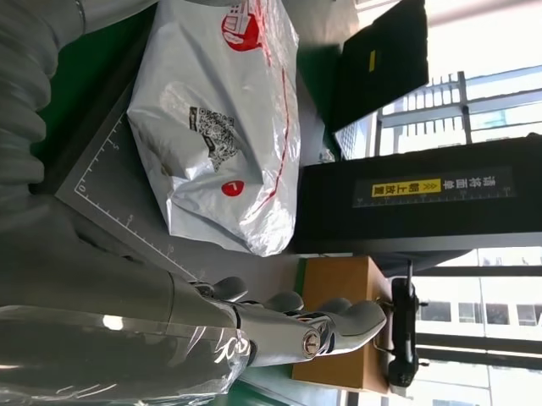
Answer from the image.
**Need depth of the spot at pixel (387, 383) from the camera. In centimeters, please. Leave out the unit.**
63.2

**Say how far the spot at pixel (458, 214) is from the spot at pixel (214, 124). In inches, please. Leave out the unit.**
12.5

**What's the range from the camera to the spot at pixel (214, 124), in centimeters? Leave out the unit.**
31.4

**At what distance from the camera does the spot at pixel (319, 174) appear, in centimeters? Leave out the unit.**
56.9

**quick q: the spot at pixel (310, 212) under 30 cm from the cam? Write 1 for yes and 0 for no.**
0

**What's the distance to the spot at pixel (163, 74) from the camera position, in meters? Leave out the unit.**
0.296

